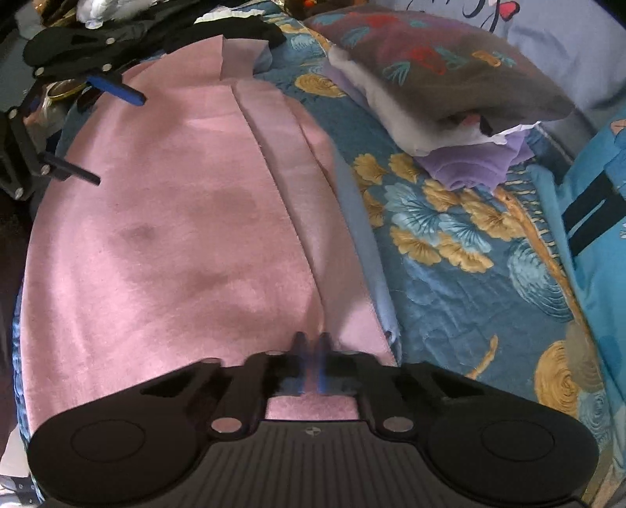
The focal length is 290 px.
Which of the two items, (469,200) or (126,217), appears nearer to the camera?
(126,217)

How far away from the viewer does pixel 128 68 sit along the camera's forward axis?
405 mm

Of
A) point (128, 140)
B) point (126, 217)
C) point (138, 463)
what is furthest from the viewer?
point (128, 140)

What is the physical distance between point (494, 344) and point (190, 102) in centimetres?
36.3

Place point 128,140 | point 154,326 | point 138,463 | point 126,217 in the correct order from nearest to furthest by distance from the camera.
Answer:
point 138,463 < point 154,326 < point 126,217 < point 128,140

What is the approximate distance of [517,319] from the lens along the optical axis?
196mm

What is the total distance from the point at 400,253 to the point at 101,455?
21.3 centimetres

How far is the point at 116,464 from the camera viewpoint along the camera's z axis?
34mm

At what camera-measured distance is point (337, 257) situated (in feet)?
0.589

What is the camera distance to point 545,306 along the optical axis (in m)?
0.200

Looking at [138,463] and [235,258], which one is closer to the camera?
[138,463]

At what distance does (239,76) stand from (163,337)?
0.363m

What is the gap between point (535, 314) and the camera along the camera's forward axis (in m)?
0.197

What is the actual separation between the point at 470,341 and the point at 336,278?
0.113m

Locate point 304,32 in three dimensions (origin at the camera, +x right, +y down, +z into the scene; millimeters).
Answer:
(-20, -503, 456)

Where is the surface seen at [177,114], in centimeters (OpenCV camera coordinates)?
(-14.0, -16.2, 24.3)

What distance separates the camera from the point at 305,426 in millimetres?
55

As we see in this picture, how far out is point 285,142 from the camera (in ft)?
0.749

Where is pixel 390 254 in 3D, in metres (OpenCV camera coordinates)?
(0.057, -0.013, 0.213)

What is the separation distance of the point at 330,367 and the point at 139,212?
0.190m

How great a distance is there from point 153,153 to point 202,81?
0.132m

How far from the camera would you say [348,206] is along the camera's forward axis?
197 mm

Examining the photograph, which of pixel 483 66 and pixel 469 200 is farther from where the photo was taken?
pixel 469 200
